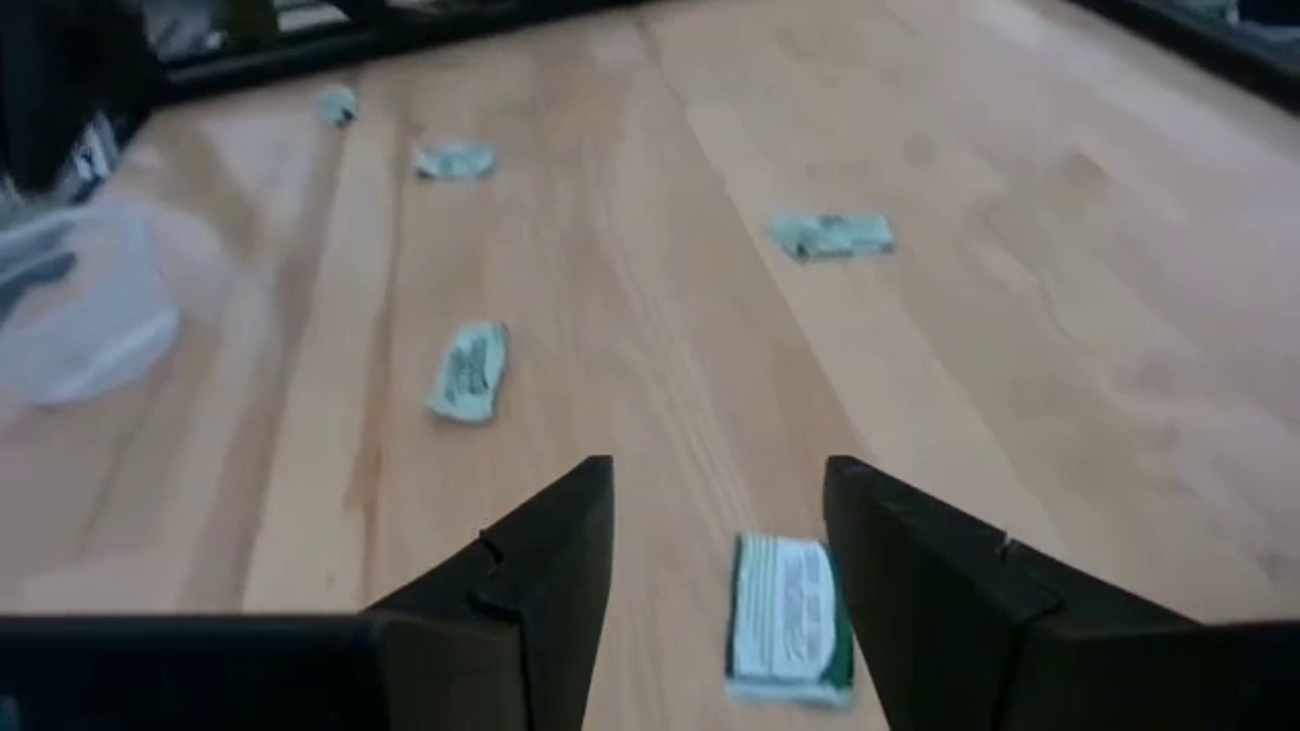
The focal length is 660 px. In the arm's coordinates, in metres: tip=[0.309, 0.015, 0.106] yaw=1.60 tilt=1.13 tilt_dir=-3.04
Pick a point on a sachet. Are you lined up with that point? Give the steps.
Sachet: pixel (791, 612)
Going straight down, the gripper lands at: (750, 707)
Offset right in the image ≈ 0.015 m
Offset up in the image ≈ 0.027 m
Image right, in the arm's axes = (cos(yaw), sin(yaw)) = (cos(1.60), sin(1.60)) = (-0.029, 1.000)
Image up, in the arm's axes = (-sin(yaw), cos(yaw)) = (-1.000, -0.029)
Move = offset right × image right + offset up × image up = 0.015 × (-0.029, 1.000) + 0.027 × (-1.000, -0.029) = (-0.027, 0.014) m
New position = tip + move = (0.309, 0.015) + (-0.027, 0.014) = (0.282, 0.029) m
Distance to move = √((-0.027)² + 0.014²) = 0.030 m
Lined up (within 0.02 m)? 0.030 ≥ 0.02, so no
